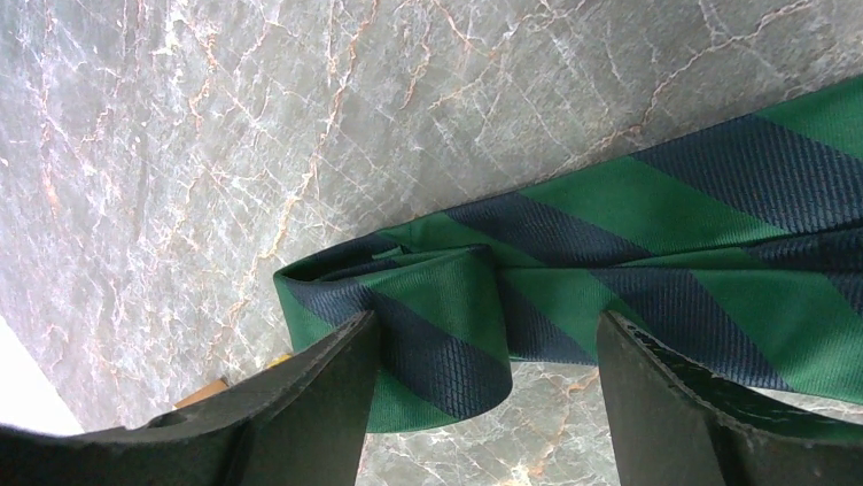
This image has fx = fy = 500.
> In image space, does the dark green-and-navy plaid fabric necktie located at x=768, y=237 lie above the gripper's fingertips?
yes
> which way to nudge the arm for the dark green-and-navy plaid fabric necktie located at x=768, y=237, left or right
right
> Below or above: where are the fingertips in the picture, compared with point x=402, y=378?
above
